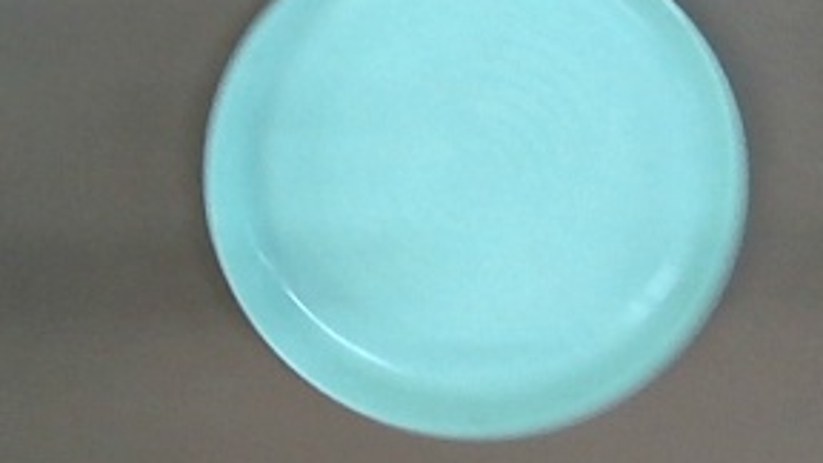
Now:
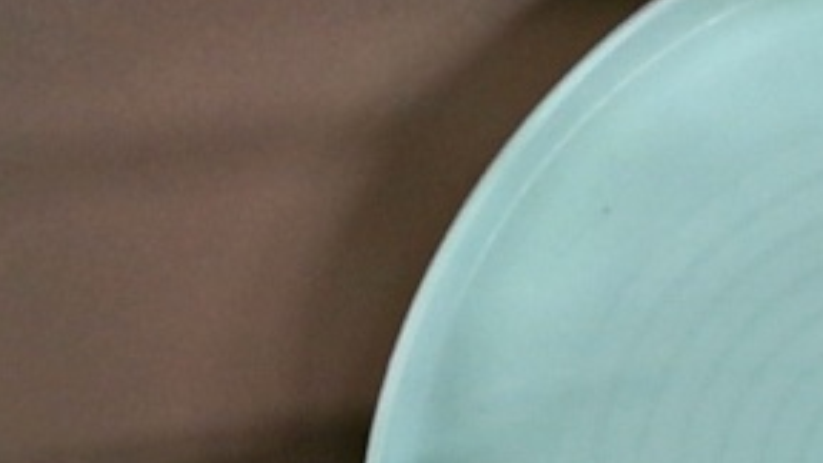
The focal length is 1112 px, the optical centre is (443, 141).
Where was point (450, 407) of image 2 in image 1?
[270, 106]
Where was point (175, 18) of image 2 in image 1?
out of view
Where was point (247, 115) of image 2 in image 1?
out of view
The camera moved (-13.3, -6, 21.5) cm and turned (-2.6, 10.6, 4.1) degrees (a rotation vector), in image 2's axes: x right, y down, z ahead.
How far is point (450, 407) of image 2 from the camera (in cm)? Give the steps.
Match in image 1: (270, 106)
Lens distortion: small
Without the rotation = (270, 106) rotated by (2.6, -10.6, -4.1) degrees = (46, 73)
Disparity in x = 46 - 450 = -404 px
Pixels from centre = 46 - 443 = -397 px
Depth = (focal length × move right - pixels from centre × move ahead) / disparity = (1112 × (-13.3) - (-397) × 21.5) / (-404) = (-14789.6 - (-8535.5)) / (-404) = -6254.1 / (-404) = 15.5 cm
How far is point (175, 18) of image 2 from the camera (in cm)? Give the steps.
Match in image 1: out of view, so can't triangulate
Depth by eye ≈ 14.0 cm
